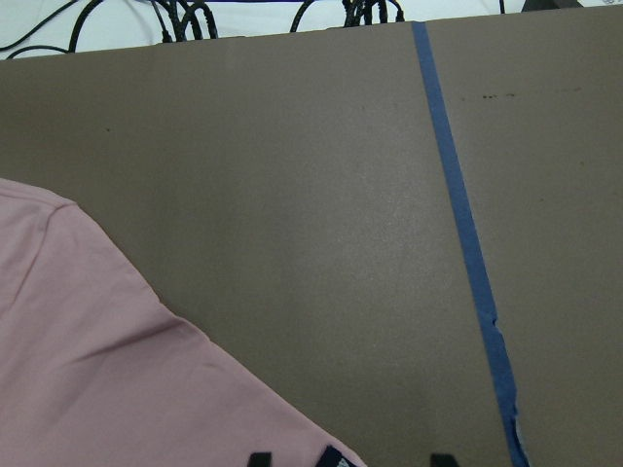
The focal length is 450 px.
I'd like to know the distance between the spot at pixel (x=605, y=320) and the spot at pixel (x=130, y=34). Answer in cm. Round it.
52 centimeters

I'd like to know the distance between the spot at pixel (x=409, y=134) and the spot at pixel (x=417, y=187). Answer in cm. Round it.
4 centimeters

I'd like to know the distance between the spot at pixel (x=442, y=259) and the spot at pixel (x=119, y=387). Answer in cm. Round it.
18 centimeters

Report the depth value at the spot at pixel (x=442, y=259). Answer in cm. Round it.
24 centimeters

Which sits closer to the camera, the spot at pixel (x=119, y=387) or the spot at pixel (x=130, y=34), in this frame?
the spot at pixel (x=119, y=387)

How much further away from here is the spot at pixel (x=417, y=187) than the spot at pixel (x=605, y=320)? Answer in cm. Round it.
4 centimeters

Give me the depth of the spot at pixel (x=398, y=75). Answer in cm. Round it.
31 centimeters

